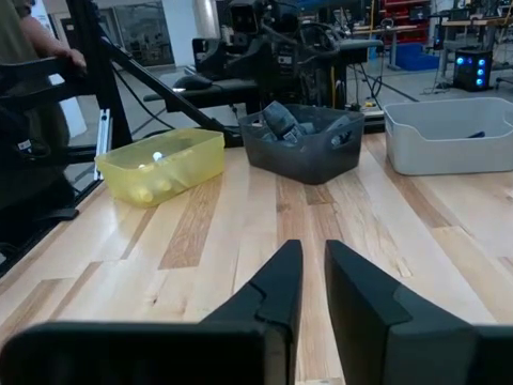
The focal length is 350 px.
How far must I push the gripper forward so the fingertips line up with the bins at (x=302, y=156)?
Still 40.8 centimeters.
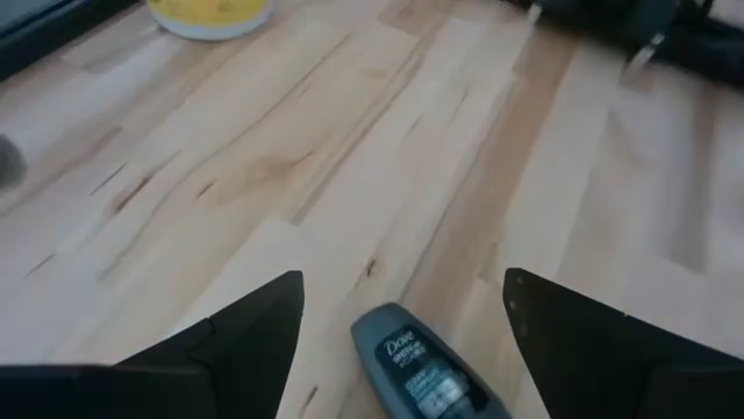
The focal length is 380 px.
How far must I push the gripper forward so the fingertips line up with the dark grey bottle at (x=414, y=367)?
Still 4.0 centimeters.
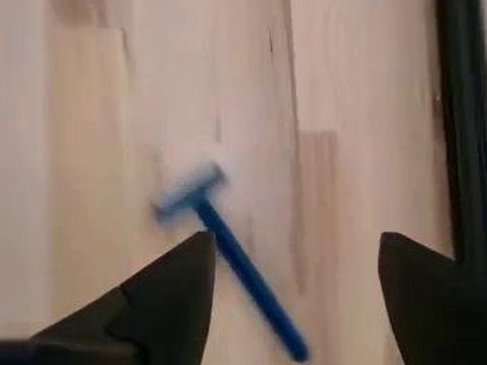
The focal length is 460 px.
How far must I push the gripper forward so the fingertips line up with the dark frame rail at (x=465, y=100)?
Still 17.7 centimeters.
